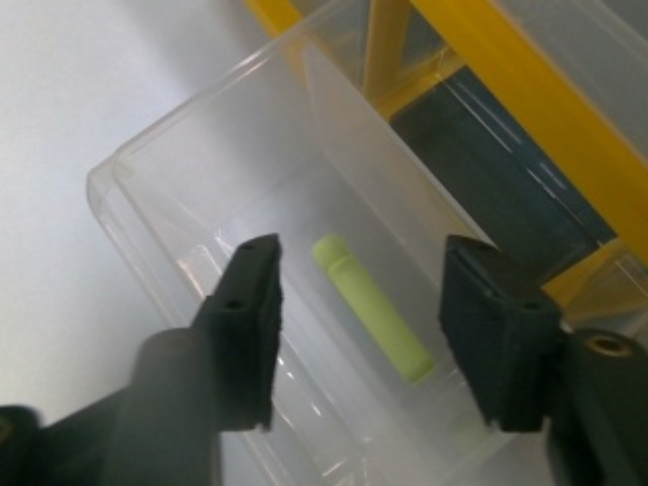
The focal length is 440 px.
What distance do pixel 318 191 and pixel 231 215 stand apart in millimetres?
46

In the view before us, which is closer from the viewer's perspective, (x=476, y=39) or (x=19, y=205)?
(x=476, y=39)

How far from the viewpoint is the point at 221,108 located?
132 millimetres

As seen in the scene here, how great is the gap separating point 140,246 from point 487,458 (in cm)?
19.0

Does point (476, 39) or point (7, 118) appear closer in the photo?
point (476, 39)

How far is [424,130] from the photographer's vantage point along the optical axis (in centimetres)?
20.6

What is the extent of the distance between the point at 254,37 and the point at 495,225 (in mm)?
167

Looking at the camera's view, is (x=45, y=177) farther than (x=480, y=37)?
Yes

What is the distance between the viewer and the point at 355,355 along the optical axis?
203mm

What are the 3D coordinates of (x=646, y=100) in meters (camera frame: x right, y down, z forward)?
(0.067, -0.030, 0.091)

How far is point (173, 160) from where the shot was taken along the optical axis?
131 millimetres

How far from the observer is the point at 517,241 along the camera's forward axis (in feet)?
0.641

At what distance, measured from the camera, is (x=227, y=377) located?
7.7 cm

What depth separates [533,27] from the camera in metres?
0.102

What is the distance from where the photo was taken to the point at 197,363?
66mm

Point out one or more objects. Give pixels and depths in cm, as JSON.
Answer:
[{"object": "light green stick", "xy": [371, 304], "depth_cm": 17.4}]

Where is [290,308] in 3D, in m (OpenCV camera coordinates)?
(-0.016, 0.031, 0.210)

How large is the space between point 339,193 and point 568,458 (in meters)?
0.171
